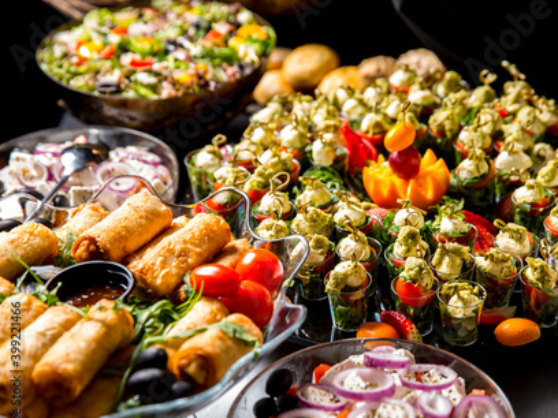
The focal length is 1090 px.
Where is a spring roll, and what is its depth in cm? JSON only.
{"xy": [82, 353], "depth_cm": 81.5}
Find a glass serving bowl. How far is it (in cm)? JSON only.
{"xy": [356, 347], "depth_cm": 92.8}
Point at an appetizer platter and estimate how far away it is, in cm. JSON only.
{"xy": [443, 204], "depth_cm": 121.6}
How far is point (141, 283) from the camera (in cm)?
94.1
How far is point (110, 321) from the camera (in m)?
0.83
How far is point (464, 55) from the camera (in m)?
1.43
